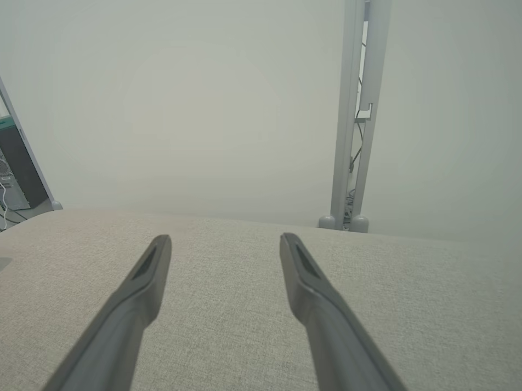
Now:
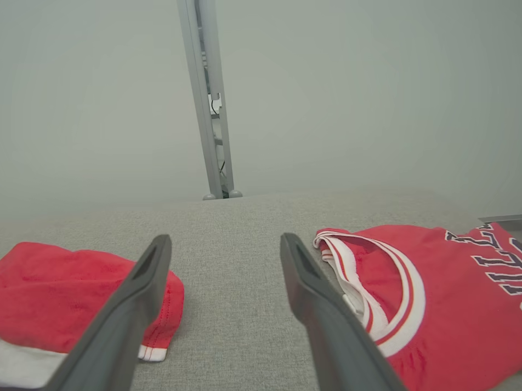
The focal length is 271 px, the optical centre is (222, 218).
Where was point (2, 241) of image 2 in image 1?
[127, 238]
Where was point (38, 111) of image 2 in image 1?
[172, 108]
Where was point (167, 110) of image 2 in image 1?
[303, 119]
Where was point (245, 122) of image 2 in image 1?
[396, 141]
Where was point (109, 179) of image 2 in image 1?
[224, 183]
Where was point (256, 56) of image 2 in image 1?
[433, 62]
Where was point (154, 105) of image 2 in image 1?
[290, 112]
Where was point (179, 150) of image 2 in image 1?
[306, 163]
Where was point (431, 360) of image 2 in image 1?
out of view
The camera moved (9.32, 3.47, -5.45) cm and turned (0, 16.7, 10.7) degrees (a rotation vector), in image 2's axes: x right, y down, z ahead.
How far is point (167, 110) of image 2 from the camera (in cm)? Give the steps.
In image 1: (303, 119)
Lens distortion: small
Without the rotation = (303, 119) rotated by (0, -16.7, -10.7) degrees = (203, 117)
Shift in x = 203 - 167 = 36 px
Pixels from centre = 203 - 222 = -19 px
Depth = (focal length * move right - pixels from centre * move ahead) / shift = (271 * 9.32 - (-19) * (-5.45)) / 36 = (2525.72 - 103.55) / 36 = 2422.17 / 36 = 67.3 cm
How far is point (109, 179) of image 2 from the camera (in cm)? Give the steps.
In image 1: (224, 183)
Lens distortion: small
Without the rotation = (224, 183) rotated by (0, -16.7, -10.7) degrees = (136, 189)
Shift in x = 136 - 109 = 27 px
Pixels from centre = 136 - 222 = -86 px
Depth = (focal length * move right - pixels from centre * move ahead) / shift = (271 * 9.32 - (-86) * (-5.45)) / 27 = (2525.72 - 468.7) / 27 = 2057.02 / 27 = 76.2 cm
